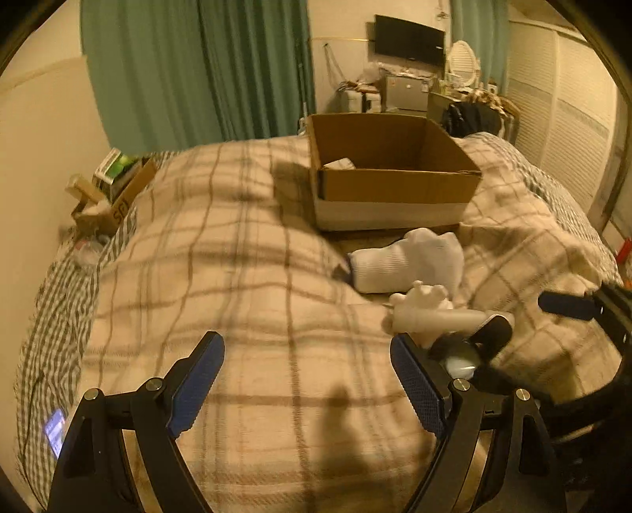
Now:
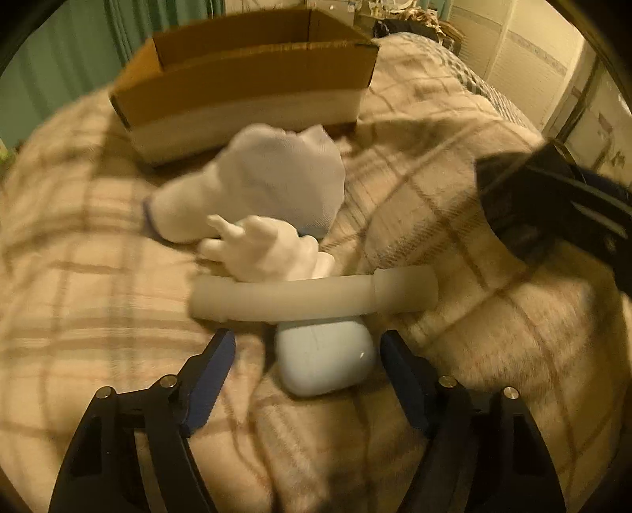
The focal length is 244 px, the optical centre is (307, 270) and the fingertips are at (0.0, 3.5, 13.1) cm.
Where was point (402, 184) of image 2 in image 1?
[493, 274]
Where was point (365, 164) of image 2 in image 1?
[469, 258]
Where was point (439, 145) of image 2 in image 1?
[513, 249]
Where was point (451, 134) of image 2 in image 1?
[520, 240]
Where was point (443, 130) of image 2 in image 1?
[516, 236]
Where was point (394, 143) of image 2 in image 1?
[485, 244]
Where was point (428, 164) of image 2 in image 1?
[507, 262]
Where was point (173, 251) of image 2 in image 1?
[361, 296]
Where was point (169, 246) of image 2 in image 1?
[358, 292]
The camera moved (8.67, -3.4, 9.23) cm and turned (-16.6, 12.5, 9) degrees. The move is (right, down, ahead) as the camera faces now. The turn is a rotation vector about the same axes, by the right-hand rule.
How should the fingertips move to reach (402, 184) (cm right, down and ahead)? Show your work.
In image 1: (493, 274)
Lens distortion: too large to triangulate
Estimated depth ≈ 14.7 cm
Right of the camera ≈ 6.4 cm
Down from the camera ≈ -5.8 cm
Offset = (right, down, depth) - fingertips = (6.4, -5.8, 14.7) - (0.0, 3.5, 13.1) = (6.4, -9.3, 1.6) cm
Would closing now pinch that exact spot? no
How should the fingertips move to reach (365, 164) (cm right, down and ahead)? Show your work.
In image 1: (469, 258)
Lens distortion: too large to triangulate
Estimated depth ≈ 18.2 cm
Right of the camera ≈ 4.8 cm
Down from the camera ≈ -8.7 cm
Offset = (right, down, depth) - fingertips = (4.8, -8.7, 18.2) - (0.0, 3.5, 13.1) = (4.8, -12.2, 5.1) cm
Would closing now pinch that exact spot? no
